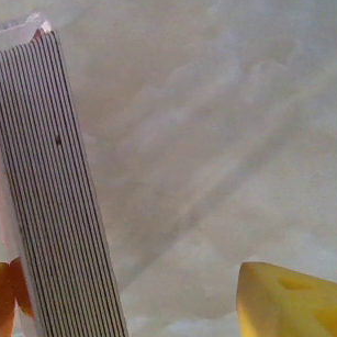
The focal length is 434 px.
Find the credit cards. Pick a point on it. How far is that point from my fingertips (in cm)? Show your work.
Where the fingertips would meet: at (126, 285), depth: about 9.3 cm
Credit cards: at (53, 217), depth: about 9.2 cm
Forward = object depth - fingertip depth = 9.2 - 9.3 = -0.1 cm
Right of the fingertips: about -1.6 cm
Down from the fingertips: about -1.5 cm
Straight-line distance = sqrt(forward^2 + right^2 + down^2) = sqrt((-0.1)^2 + (-1.6)^2 + (-1.5)^2) = 2.2 cm
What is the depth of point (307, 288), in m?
0.077
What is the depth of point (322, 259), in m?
0.166
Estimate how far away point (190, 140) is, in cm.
16.9
